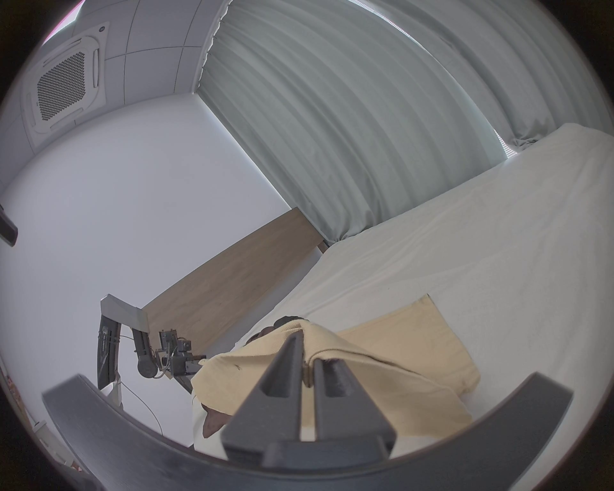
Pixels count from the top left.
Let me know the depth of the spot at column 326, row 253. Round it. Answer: Approx. 134 centimeters.
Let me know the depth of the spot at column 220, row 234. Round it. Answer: Approx. 111 centimeters.
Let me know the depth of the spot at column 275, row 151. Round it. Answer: Approx. 128 centimeters.
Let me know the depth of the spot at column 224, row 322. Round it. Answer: Approx. 86 centimeters.
